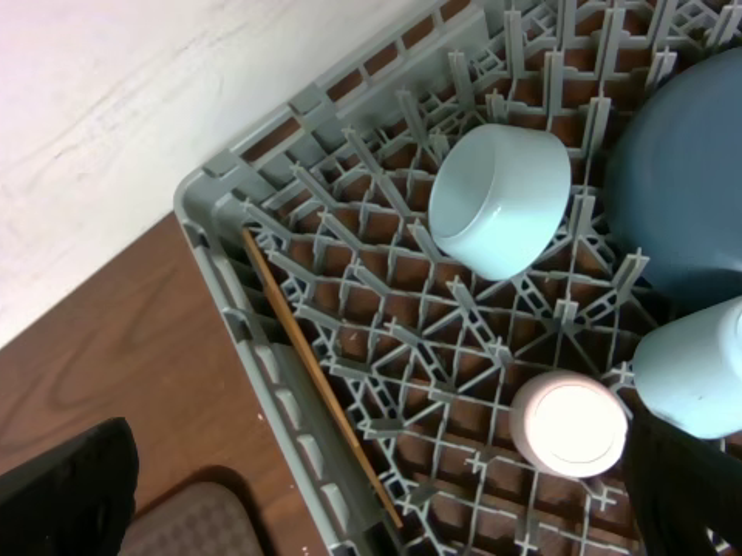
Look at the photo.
Prompt: Which way should you move, and how far in each direction, so you point directly at the grey rack near (549, 64)?
Response: Move the gripper 13.7 centimeters right and 6.0 centimeters up.

Prompt: I need the approach-axis distance from the fingertips to the grey rack near (549, 64).
Response: 34.6 centimeters from the fingertips.

